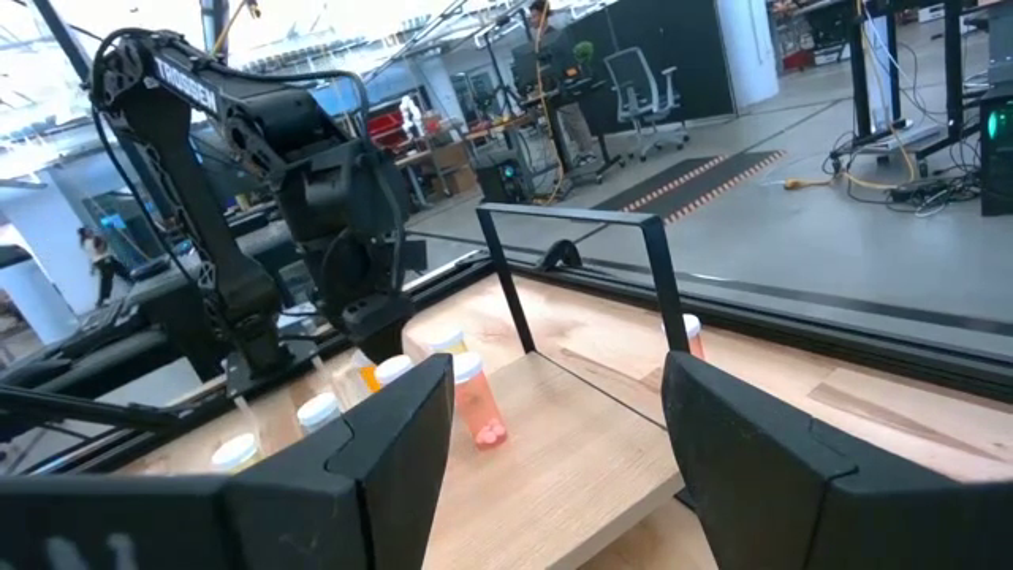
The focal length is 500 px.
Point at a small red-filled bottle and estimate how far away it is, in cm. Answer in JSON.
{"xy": [477, 406], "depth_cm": 34.8}
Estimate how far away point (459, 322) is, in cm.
69.6
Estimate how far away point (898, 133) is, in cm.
245.6
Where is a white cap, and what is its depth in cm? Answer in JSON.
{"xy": [238, 450], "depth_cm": 35.2}
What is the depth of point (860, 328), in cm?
36.4
